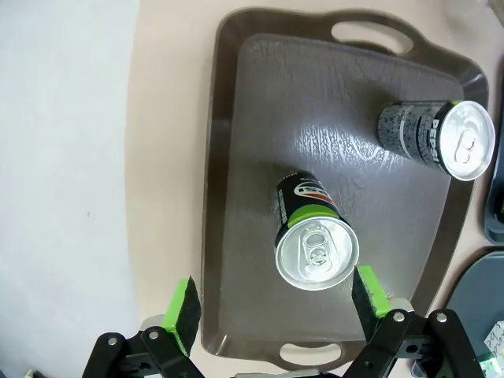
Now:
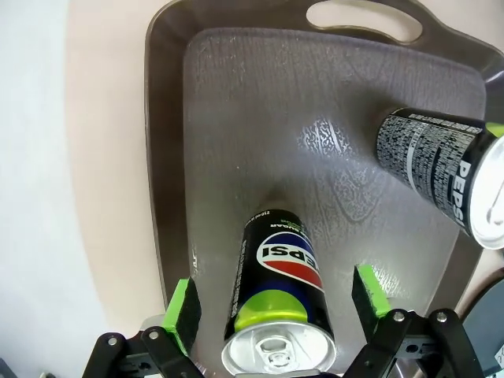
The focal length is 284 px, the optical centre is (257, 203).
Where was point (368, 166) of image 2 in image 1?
[371, 144]
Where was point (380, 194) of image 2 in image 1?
[380, 167]
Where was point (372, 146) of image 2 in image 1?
[374, 128]
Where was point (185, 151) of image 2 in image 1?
[234, 124]
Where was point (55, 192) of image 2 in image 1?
[108, 154]
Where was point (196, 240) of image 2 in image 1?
[233, 199]
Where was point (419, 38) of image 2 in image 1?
[410, 52]
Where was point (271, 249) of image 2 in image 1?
[304, 188]
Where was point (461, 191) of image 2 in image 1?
[434, 137]
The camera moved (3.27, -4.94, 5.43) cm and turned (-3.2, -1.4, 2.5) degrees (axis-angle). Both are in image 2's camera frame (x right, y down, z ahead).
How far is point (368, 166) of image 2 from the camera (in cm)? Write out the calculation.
Same point in image 1: (371, 144)
Lens distortion: too large to triangulate
Depth by eye ≈ 20.0 cm
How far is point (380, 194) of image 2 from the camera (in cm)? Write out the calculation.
Same point in image 1: (380, 167)
Lens distortion: too large to triangulate
Depth by eye ≈ 20.8 cm
